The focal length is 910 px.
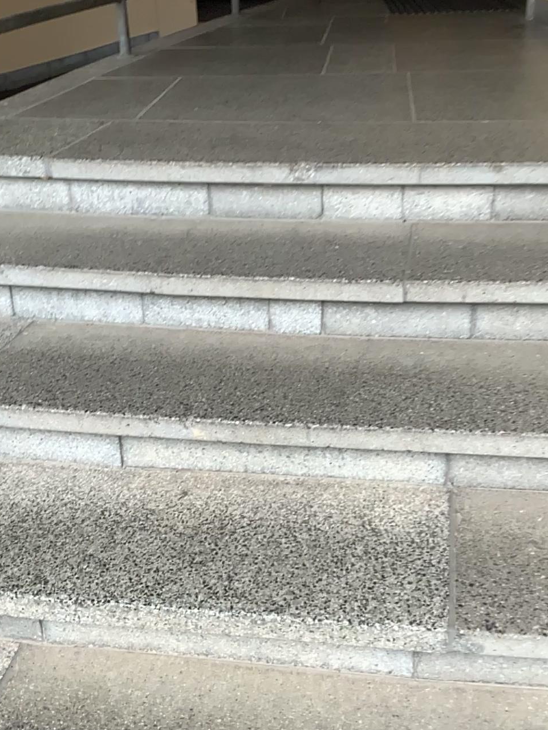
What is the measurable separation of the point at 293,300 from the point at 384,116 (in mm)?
758

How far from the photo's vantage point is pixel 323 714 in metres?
1.38

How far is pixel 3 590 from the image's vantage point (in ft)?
4.84

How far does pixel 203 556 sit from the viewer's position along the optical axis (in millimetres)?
1508

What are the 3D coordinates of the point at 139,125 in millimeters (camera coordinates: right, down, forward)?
(-364, -652, 2456)

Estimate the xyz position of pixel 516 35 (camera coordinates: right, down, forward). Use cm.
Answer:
(103, -140, 381)

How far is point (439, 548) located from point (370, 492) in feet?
0.59

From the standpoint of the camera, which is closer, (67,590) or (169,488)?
(67,590)

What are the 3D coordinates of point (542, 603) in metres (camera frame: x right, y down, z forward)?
(0.40, 0.36, 1.36)

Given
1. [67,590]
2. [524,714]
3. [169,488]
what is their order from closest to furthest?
[524,714]
[67,590]
[169,488]

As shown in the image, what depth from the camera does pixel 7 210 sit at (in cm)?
222

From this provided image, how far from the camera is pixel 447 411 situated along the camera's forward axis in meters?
1.61

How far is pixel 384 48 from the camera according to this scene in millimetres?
3570

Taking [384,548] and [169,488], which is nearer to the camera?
[384,548]

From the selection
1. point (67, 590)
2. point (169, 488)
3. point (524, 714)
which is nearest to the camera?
point (524, 714)

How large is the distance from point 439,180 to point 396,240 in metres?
0.22

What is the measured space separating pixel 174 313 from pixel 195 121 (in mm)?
732

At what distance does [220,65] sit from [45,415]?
2064 millimetres

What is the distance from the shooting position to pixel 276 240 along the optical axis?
1935mm

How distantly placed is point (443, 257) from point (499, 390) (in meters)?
0.31

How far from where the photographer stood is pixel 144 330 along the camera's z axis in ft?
6.31

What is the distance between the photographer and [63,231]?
2.10m
